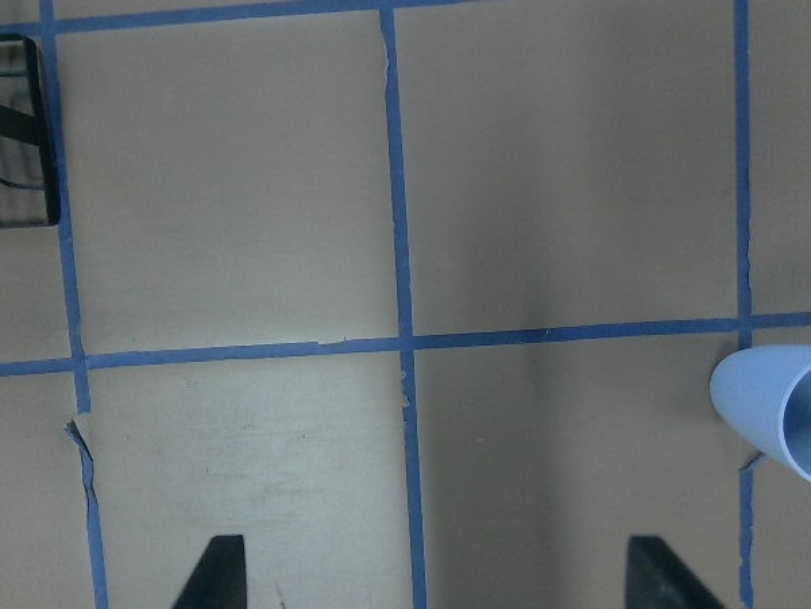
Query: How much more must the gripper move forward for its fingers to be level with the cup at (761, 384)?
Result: 216 millimeters
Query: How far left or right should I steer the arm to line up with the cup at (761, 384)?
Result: right by 212 millimeters
